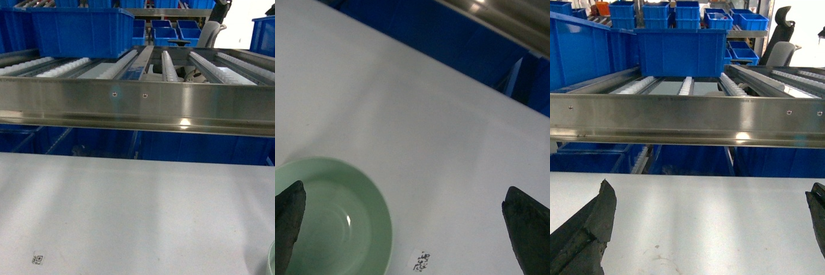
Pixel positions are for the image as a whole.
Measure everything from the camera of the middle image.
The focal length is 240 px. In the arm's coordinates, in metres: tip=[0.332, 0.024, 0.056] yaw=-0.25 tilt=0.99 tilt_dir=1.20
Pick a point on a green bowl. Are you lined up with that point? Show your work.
Green bowl: pixel (338, 222)
Where the gripper would land, going straight down: (367, 222)
Gap right in the picture ≈ -0.027 m
Gap up in the picture ≈ 0.000 m
Picture right, in the arm's axes = (cos(yaw), sin(yaw)) = (cos(-0.25), sin(-0.25)) = (0.969, -0.247)
Picture up, in the arm's axes = (-sin(yaw), cos(yaw)) = (0.247, 0.969)
Move = gap right × picture right + gap up × picture up = -0.027 × (0.969, -0.247) + 0.000 × (0.247, 0.969) = (-0.026, 0.007) m
Target = tip + move = (0.332, 0.024) + (-0.026, 0.007) = (0.306, 0.031) m
Length of the move = √((-0.026)² + 0.007²) = 0.027 m
Lined up (within 0.02 m)? 0.027 ≥ 0.02, so no
